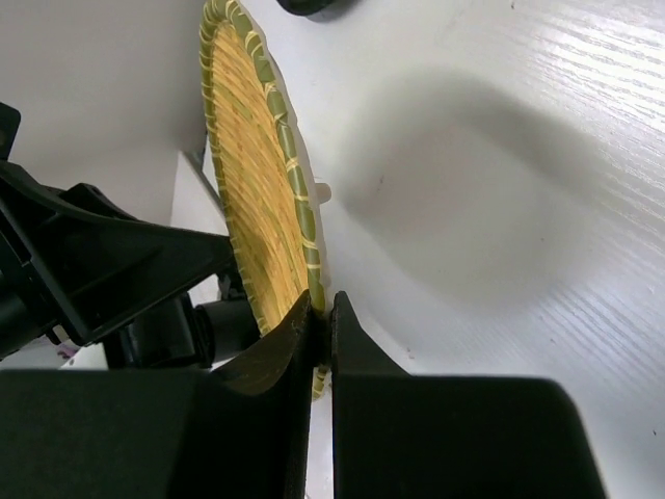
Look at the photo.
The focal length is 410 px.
I need the actual distance from the spot at (343, 114) to the spot at (142, 279), not the on-screen one. (in centimeters) Leave out the unit. Answer: 18.6
Calculate the distance from the woven tan plate near (255, 198) to the spot at (56, 280). (in centimeters) Leave out the unit. Answer: 10.5
As seen in the photo, which lies farther from the camera: the spot at (344, 234) or the woven tan plate near (255, 198)? Answer: spot at (344, 234)
How do the spot at (422, 158) and the spot at (142, 279) compare, which is closer to the camera? Answer: spot at (142, 279)
how much further is the spot at (399, 105) than the spot at (56, 280) from the cam
(in centimeters) Leave out the unit. Answer: 6.7
